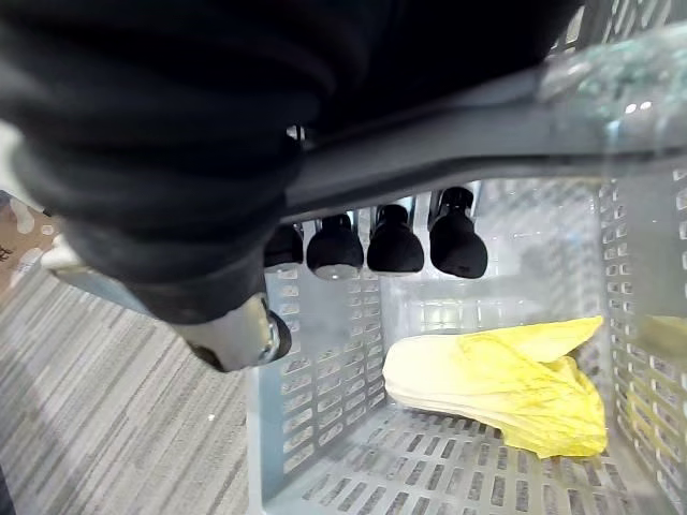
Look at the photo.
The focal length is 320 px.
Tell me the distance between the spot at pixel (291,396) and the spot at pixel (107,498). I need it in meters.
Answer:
about 0.953 meters
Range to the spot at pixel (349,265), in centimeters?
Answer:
about 11.9 centimeters
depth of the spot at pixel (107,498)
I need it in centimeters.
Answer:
about 84.0 centimeters
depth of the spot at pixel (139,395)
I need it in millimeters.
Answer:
about 885 millimeters
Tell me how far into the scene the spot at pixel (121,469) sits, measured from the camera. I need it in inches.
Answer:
about 33.3 inches
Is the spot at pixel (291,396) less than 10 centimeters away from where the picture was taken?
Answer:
no
